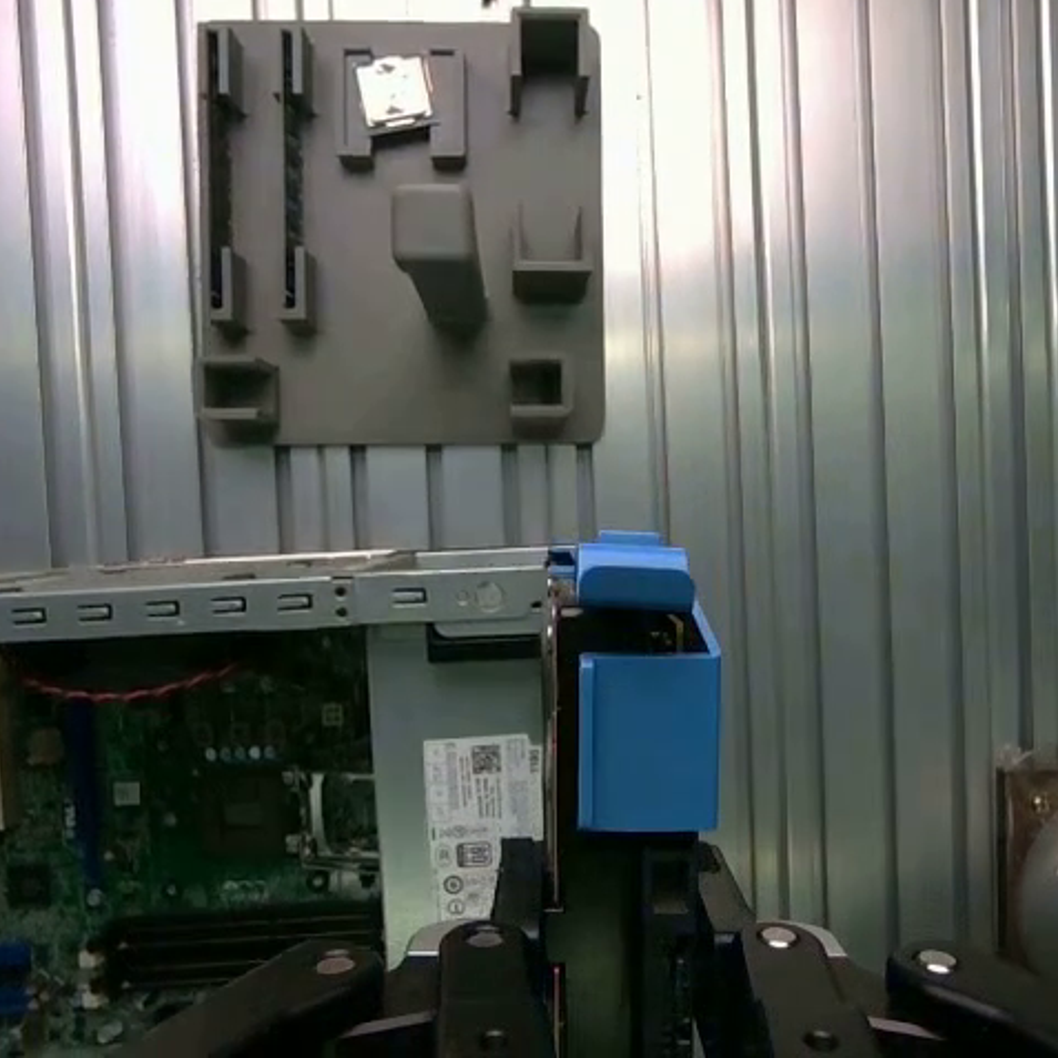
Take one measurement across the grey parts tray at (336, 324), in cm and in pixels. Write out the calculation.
True size: about 20.1 cm
Edges: (203, 229), (600, 225)
Apparent size = sqrt((600 - 203)^2 + (229 - 225)^2) = 397 px
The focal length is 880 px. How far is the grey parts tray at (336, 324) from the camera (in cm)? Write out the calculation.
Depth = focal length * true size / apparent size = 880 * 20.1 / 397 = 44.6 cm
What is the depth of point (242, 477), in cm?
46.1
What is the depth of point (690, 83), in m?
0.467
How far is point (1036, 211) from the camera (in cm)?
47.7
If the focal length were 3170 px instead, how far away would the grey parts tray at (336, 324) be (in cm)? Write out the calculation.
Depth = focal length * true size / apparent size = 3170 * 20.1 / 397 = 160.5 cm
